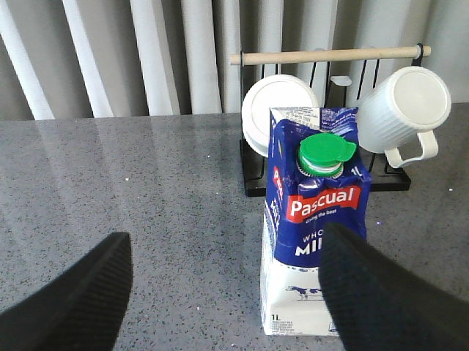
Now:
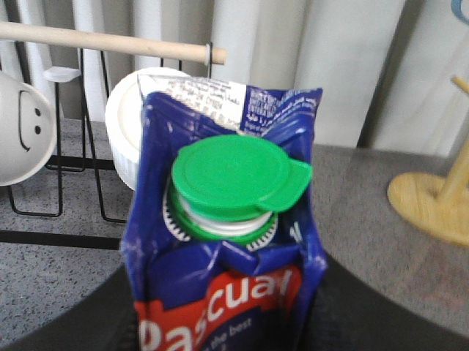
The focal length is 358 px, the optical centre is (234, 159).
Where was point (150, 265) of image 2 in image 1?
on the gripper
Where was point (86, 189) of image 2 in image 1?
hidden
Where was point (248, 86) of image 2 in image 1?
moved
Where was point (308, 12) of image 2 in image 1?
out of view
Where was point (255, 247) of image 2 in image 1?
moved
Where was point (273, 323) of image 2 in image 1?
moved
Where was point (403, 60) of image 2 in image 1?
out of view
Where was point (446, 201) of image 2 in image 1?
out of view
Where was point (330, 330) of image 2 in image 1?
on the gripper
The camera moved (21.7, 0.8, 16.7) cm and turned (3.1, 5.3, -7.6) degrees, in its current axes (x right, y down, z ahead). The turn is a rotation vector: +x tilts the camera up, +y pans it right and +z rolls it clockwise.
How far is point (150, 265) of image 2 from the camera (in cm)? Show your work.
Same point in image 1: it moves with the camera, so can't triangulate
Depth ≈ 7.4 cm
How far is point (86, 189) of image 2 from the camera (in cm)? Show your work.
Same point in image 1: hidden, so can't triangulate
Depth ≈ 40.5 cm
